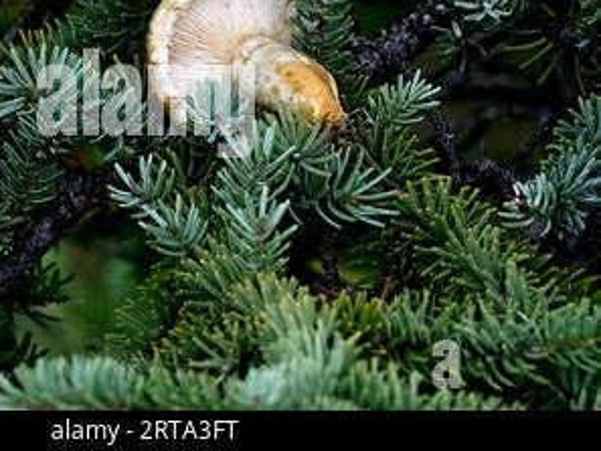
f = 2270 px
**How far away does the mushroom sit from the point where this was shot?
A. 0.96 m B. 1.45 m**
A

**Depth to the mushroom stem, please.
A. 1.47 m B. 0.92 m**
B

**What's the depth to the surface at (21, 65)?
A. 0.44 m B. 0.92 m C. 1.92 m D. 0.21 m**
B

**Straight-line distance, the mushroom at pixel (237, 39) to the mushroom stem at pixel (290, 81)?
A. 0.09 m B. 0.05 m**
B

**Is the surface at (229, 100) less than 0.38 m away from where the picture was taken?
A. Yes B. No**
B

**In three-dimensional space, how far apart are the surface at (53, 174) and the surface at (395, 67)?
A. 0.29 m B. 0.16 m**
B

